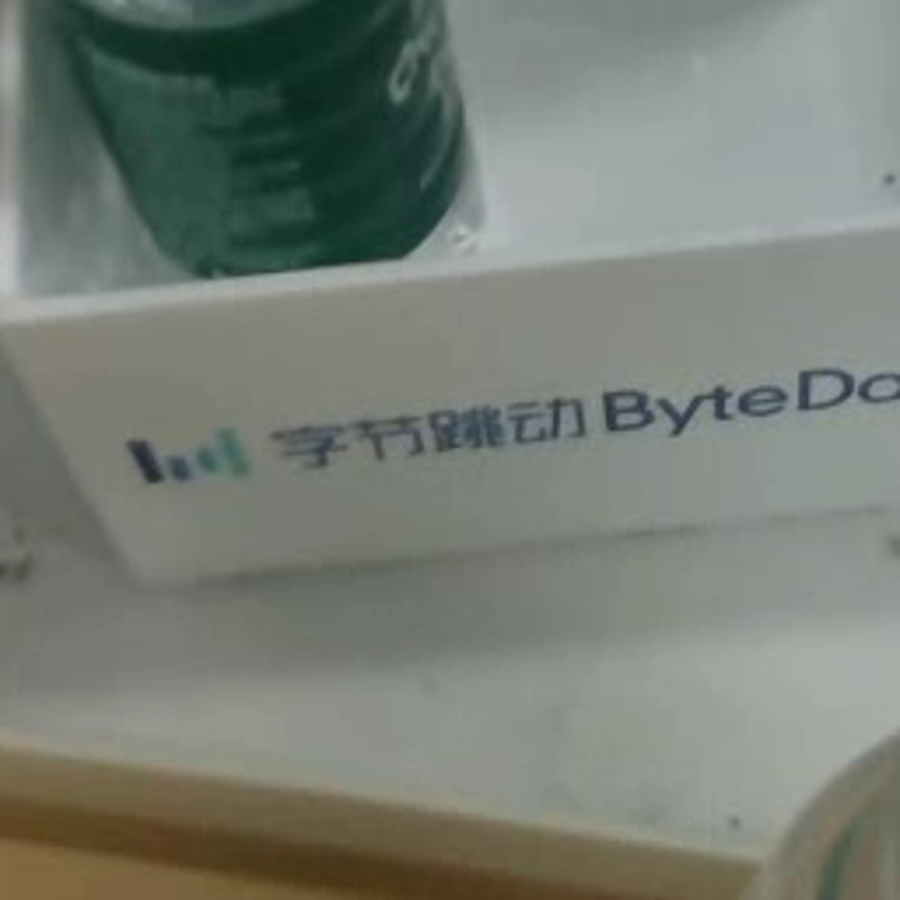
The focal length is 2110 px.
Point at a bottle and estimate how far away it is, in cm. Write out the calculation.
Position in the image: (260, 64)
Endpoints: (89, 104), (451, 60)
Size in pixels = √((451 − 89)² + (104 − 60)²) = 365 px
Actual size ≈ 5.7 cm
Distance = focal length × actual size / size in pixels = 2110 × 5.7 / 365 = 33.0 cm
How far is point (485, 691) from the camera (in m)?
0.366
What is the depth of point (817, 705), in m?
0.361
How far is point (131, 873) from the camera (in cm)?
35.1
